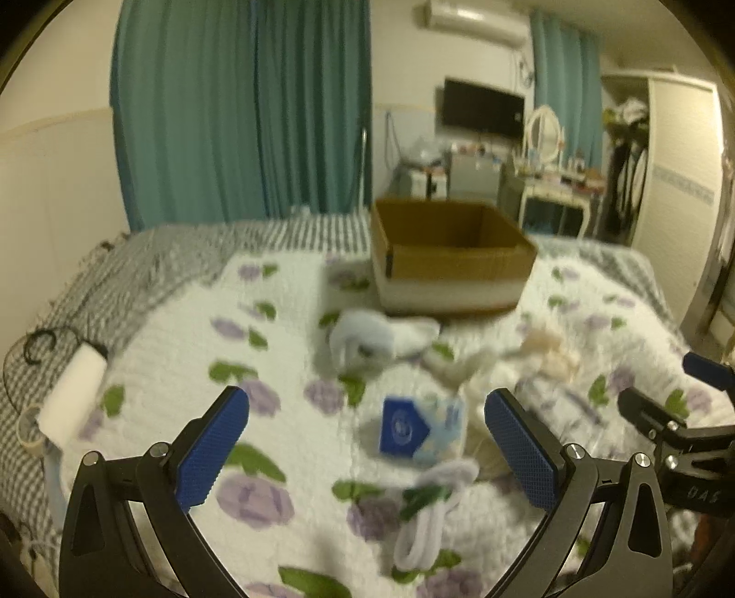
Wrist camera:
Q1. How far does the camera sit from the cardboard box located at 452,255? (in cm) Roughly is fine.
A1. around 31cm

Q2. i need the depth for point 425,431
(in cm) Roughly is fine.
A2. around 21cm

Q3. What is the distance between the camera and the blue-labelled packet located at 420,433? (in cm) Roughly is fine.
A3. around 22cm

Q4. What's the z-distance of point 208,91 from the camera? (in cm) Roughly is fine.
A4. around 105cm

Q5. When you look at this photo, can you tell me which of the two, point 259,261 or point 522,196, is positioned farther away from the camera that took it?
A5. point 522,196

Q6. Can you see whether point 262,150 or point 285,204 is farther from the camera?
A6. point 285,204

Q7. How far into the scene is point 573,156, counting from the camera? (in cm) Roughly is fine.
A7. around 178cm

